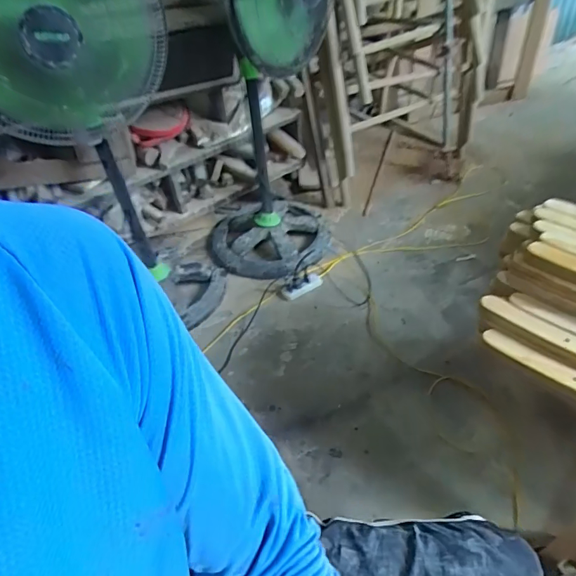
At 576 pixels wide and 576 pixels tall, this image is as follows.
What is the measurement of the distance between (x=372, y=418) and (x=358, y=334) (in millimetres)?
280

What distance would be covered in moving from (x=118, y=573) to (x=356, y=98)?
94.51 inches

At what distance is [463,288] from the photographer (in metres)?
1.467

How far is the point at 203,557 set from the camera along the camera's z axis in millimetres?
265

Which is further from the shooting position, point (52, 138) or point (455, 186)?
point (455, 186)

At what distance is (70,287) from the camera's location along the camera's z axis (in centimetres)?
19.2

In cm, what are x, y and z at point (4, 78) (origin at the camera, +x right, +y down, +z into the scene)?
(-56.3, -41.6, 86.4)

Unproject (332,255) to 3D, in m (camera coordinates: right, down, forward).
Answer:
(0.165, -0.120, 1.627)

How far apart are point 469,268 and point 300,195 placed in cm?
82.4

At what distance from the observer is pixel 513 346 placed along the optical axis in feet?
2.493

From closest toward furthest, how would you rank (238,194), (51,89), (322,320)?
(51,89), (322,320), (238,194)

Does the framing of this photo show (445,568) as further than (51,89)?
No

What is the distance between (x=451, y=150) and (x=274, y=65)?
1150mm

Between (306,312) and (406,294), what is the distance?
0.356 m

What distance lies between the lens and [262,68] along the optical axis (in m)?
1.243

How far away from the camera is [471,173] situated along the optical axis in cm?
202.2

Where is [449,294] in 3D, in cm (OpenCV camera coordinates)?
(53.9, 2.0, 145.3)

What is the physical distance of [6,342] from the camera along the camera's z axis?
170mm

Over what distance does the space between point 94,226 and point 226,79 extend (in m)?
1.323

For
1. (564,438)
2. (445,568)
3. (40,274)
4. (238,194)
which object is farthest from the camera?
(238,194)

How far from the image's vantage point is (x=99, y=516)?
182 millimetres

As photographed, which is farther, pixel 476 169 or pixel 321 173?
pixel 476 169

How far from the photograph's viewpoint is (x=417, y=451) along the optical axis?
1125mm
